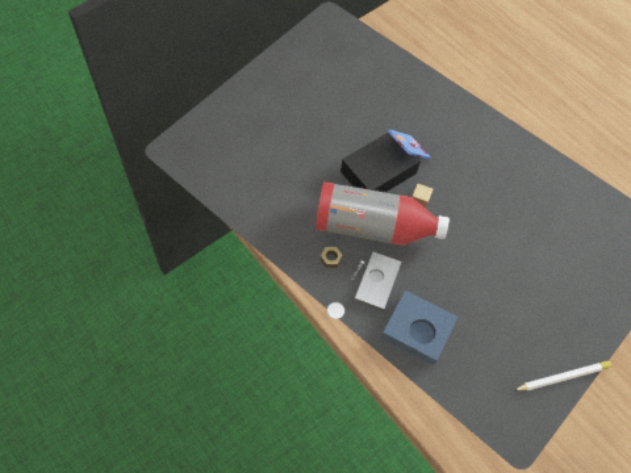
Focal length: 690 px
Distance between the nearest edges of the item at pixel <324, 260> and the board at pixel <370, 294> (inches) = 1.4
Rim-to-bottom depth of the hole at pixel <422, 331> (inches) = 0.4
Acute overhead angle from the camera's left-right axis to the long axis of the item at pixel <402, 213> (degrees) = 10
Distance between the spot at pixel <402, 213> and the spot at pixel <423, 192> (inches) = 3.3
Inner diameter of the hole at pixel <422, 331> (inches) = 1.3
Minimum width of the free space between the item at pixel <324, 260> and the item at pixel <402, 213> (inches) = 0.7
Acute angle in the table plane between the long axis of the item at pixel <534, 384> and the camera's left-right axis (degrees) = 16
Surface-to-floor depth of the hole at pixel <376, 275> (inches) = 0.3
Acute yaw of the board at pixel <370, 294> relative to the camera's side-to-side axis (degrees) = 69
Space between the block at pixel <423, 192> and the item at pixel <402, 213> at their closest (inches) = 0.7
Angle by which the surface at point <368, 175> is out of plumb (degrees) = 89
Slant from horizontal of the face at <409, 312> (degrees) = 0
